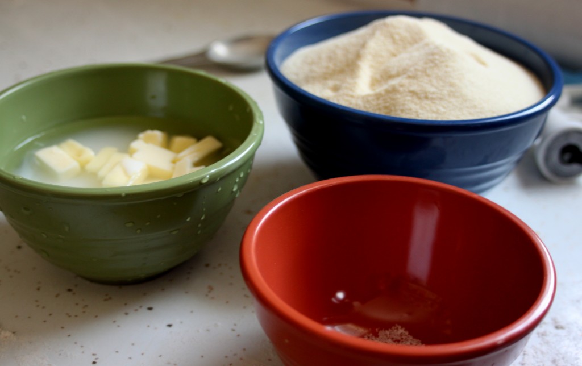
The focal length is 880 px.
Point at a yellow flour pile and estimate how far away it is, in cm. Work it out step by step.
Pixel: (412, 71)
Endpoints: (286, 59), (542, 88)
Size in the image = sqrt((542 - 286)^2 + (88 - 59)^2) = 258 px
Actual size: about 15.1 cm
Depth = focal length * actual size / size in the image = 880 * 15.1 / 258 = 51.5 cm
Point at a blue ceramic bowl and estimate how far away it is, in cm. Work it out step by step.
Pixel: (406, 136)
Endpoints: (278, 105), (541, 127)
Size in the image = sqrt((541 - 278)^2 + (127 - 105)^2) = 264 px
Actual size: about 14.4 cm
Depth = focal length * actual size / size in the image = 880 * 14.4 / 264 = 48.0 cm
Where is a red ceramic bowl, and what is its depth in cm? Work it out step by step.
Pixel: (394, 275)
Endpoints: (242, 264), (555, 287)
Size in the image = sqrt((555 - 242)^2 + (287 - 264)^2) = 314 px
Actual size: about 15.8 cm
Depth = focal length * actual size / size in the image = 880 * 15.8 / 314 = 44.3 cm
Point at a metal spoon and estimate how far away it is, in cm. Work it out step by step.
Pixel: (229, 54)
Endpoints: (160, 62), (266, 48)
Size in the image = sqrt((266 - 160)^2 + (62 - 48)^2) = 107 px
Actual size: about 8.8 cm
Depth = focal length * actual size / size in the image = 880 * 8.8 / 107 = 72.4 cm
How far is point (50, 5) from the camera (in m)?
0.878
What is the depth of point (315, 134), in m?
0.489
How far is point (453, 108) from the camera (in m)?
0.480
